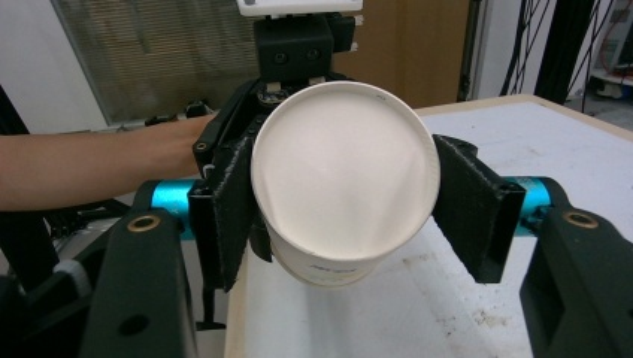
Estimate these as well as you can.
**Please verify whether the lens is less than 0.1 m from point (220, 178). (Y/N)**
Y

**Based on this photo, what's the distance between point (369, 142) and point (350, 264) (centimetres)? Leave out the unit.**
3.8

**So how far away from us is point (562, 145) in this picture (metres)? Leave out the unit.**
0.431

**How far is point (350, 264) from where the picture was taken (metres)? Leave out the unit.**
0.094

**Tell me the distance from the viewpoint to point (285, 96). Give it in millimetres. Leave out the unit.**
198

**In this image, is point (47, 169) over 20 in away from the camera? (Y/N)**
N

